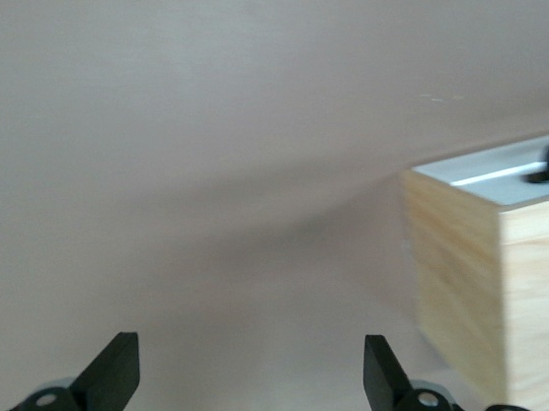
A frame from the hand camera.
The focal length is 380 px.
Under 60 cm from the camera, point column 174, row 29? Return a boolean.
true
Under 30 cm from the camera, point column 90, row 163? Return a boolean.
false
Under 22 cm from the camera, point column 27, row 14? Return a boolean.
false
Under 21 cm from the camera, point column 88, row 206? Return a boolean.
false
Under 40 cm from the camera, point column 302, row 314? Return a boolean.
false
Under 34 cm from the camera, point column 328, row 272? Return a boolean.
false
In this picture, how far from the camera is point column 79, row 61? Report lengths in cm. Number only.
43.2
